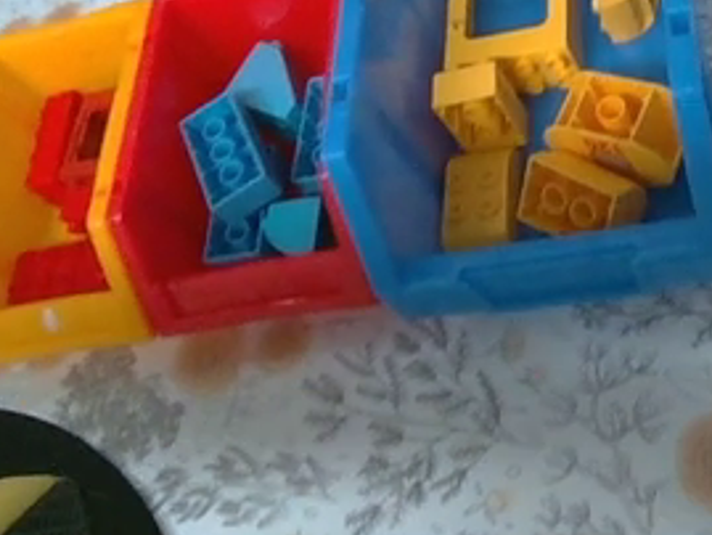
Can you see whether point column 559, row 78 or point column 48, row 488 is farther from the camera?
point column 559, row 78
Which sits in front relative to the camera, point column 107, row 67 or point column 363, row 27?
point column 363, row 27
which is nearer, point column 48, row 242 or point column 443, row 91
point column 443, row 91
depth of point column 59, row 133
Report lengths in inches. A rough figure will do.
24
